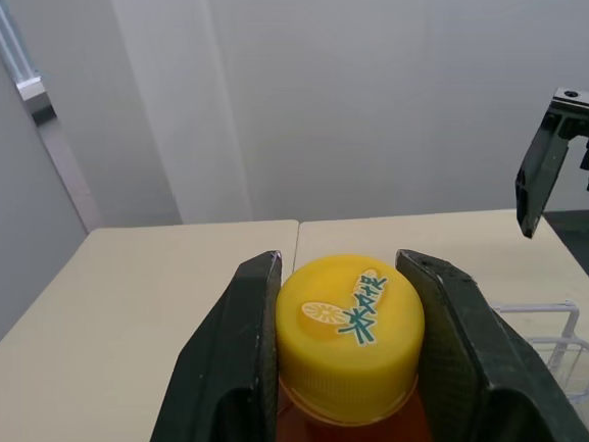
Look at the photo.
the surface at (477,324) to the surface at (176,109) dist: 0.825 m.
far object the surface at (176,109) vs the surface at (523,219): The surface at (176,109).
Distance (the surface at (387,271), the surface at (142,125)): 0.744 m.
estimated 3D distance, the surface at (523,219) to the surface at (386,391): 0.157 m.
